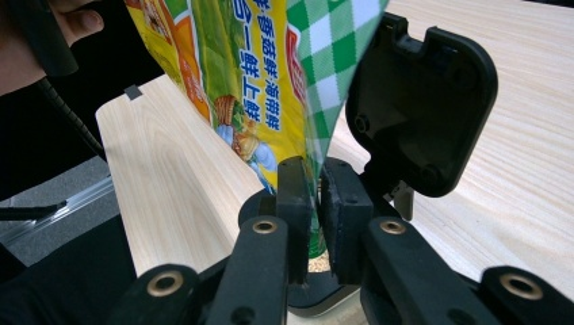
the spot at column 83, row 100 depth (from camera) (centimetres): 107
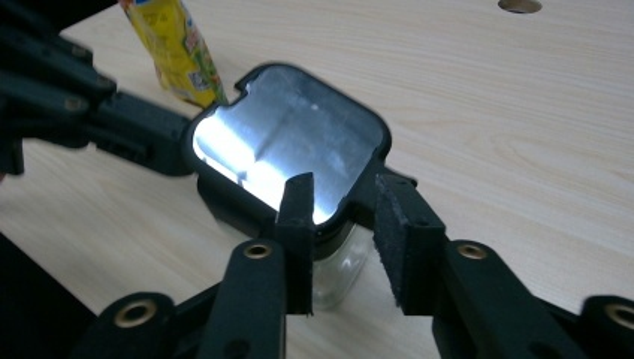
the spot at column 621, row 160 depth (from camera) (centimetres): 24
